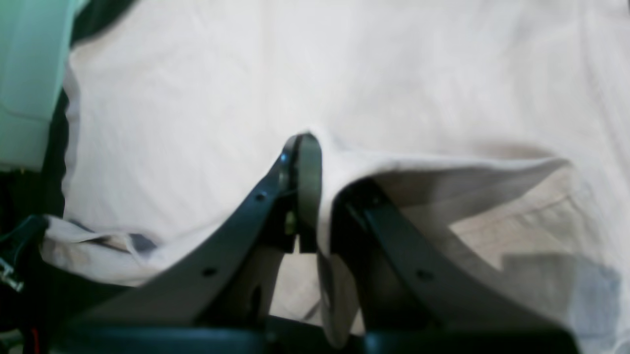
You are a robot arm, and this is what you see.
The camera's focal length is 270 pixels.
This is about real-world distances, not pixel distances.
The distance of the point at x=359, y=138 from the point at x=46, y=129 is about 68.6 cm.
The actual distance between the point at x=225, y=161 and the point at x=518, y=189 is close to 22.4 cm.
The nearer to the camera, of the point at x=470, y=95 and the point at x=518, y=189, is the point at x=518, y=189.
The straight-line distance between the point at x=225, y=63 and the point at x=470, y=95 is 22.3 cm.
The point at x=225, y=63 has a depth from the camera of 27.0 cm.
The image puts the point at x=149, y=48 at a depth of 34.9 cm.
